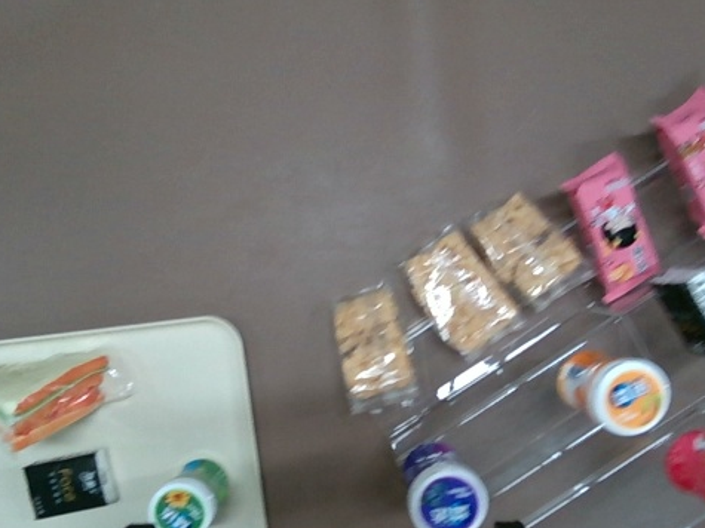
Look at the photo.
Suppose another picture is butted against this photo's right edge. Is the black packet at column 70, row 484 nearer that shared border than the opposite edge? No.
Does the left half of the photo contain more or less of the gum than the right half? More.
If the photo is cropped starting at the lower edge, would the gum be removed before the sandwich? Yes.
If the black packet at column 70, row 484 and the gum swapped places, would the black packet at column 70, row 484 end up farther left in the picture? No.
